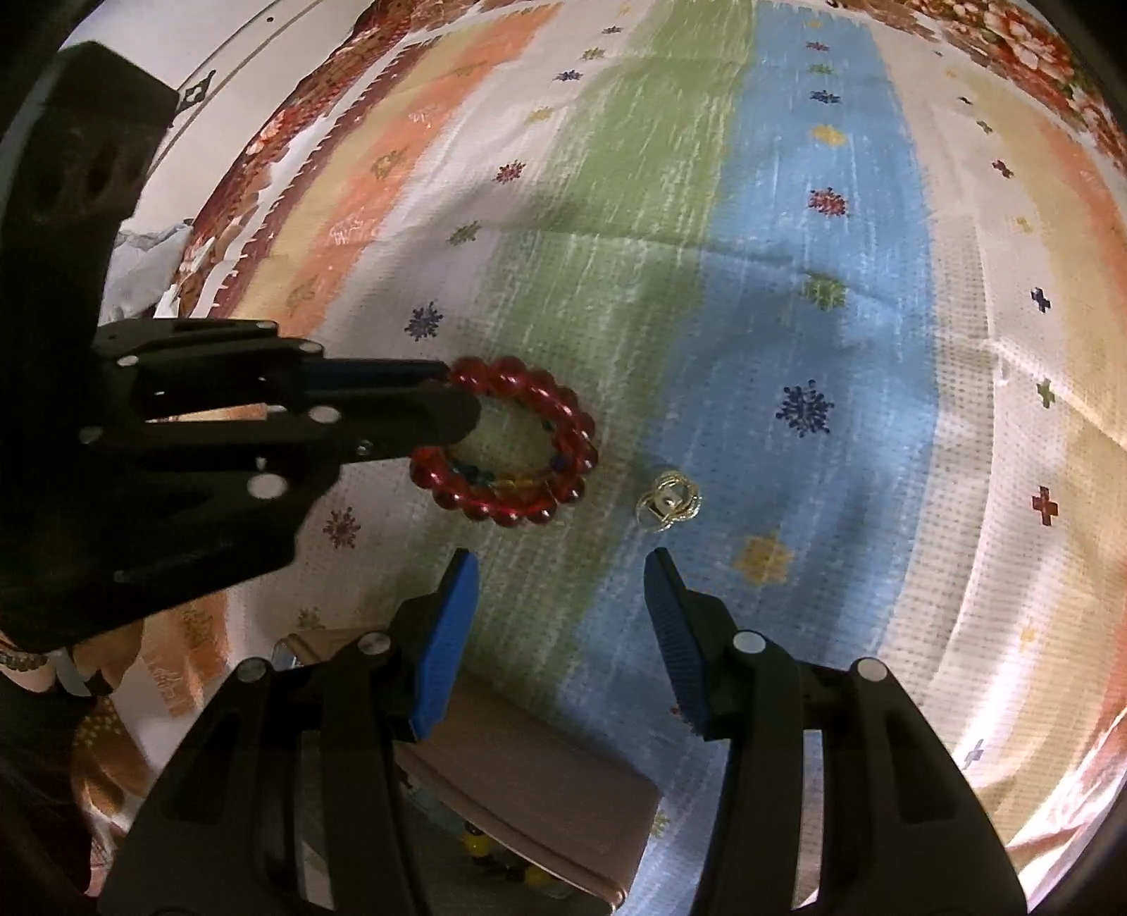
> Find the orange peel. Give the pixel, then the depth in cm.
There isn't an orange peel in this view.
> Give a pixel on a tan box, and its distance along the optical axis in cm.
(536, 797), 10 centimetres
